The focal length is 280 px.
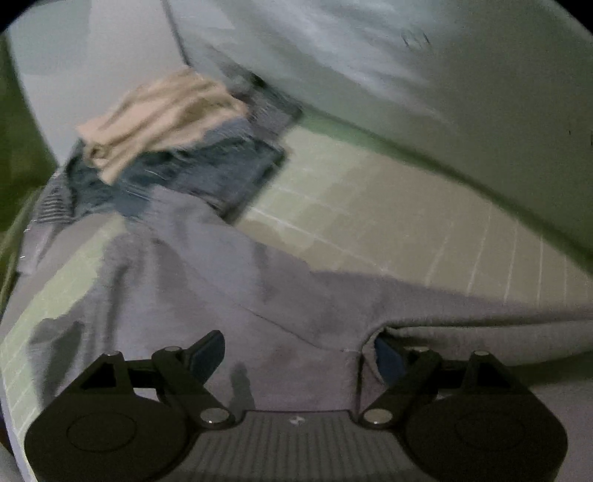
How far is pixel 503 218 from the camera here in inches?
9.69

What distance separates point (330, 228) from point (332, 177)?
90 mm

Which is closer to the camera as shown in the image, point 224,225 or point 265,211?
point 224,225

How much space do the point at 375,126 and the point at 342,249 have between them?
0.20m

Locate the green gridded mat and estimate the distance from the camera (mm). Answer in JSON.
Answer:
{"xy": [370, 214], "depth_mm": 271}

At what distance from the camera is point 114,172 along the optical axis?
29.1cm

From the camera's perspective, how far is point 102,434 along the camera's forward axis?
0.145 feet

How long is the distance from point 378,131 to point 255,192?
0.19 meters

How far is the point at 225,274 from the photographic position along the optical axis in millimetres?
222

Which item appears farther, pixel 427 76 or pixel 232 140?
pixel 232 140

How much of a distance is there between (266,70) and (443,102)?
0.30m

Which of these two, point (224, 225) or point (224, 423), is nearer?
point (224, 423)

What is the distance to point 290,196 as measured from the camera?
12.06 inches

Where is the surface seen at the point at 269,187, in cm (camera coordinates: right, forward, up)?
(-3.1, 32.2, 10.1)

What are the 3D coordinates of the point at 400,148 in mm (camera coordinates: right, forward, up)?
(146, 343, 172)

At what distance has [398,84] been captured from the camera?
24.0cm

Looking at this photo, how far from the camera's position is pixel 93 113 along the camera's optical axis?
418mm

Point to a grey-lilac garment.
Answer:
[229, 297]

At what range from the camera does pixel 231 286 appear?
216mm
